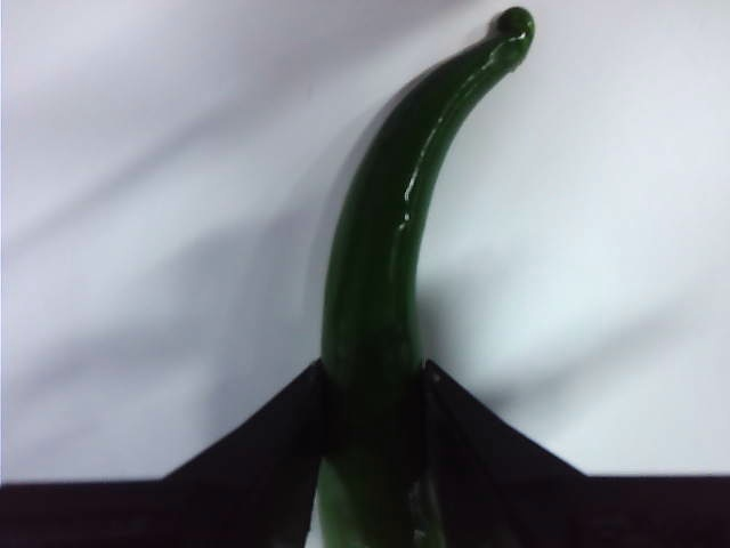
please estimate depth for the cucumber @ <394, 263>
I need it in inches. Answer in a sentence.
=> The cucumber @ <394, 263> appears at a camera distance of 4.9 in.
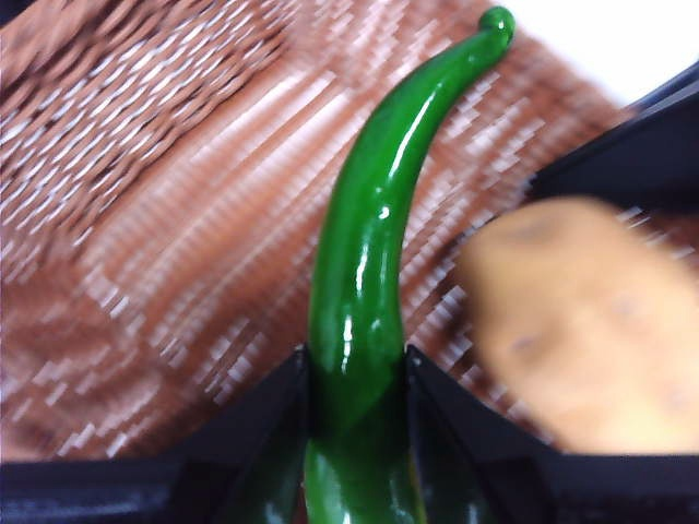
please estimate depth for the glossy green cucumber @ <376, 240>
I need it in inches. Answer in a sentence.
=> The glossy green cucumber @ <376, 240> appears at a camera distance of 5.0 in.
